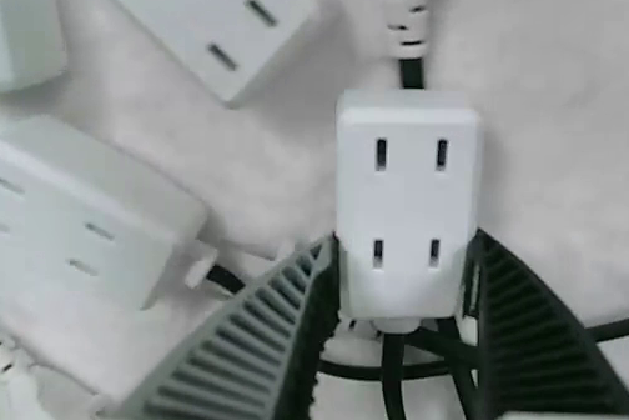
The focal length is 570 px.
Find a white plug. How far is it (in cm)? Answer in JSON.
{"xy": [407, 144], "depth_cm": 11.3}
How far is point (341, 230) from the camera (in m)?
0.121
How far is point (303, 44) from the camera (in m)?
0.123
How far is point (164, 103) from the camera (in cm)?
13.4
